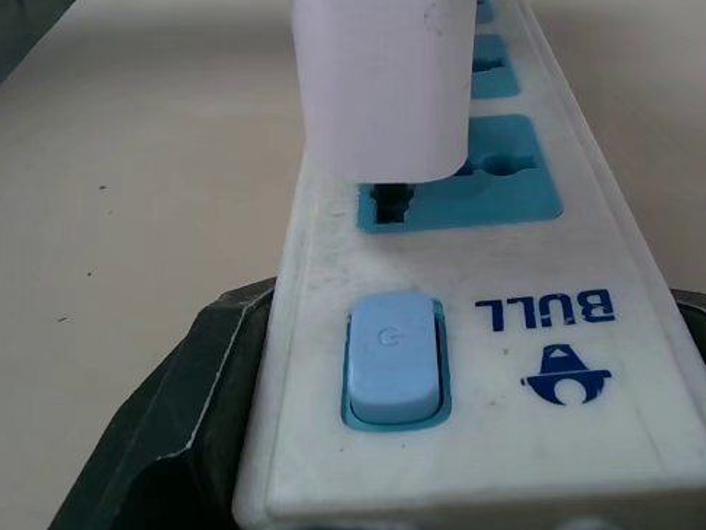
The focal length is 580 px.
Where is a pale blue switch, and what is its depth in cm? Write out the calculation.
Pixel: (391, 357)
Edges: (347, 357), (437, 357)
Apparent span = 437 − 347 = 90 px
Real span ≈ 1.1 cm
Depth = focal length × real span / apparent span = 580 × 1.1 / 90 = 7.1 cm
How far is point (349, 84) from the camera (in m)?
0.074
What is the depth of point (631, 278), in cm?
7.9
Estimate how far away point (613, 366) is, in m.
0.069
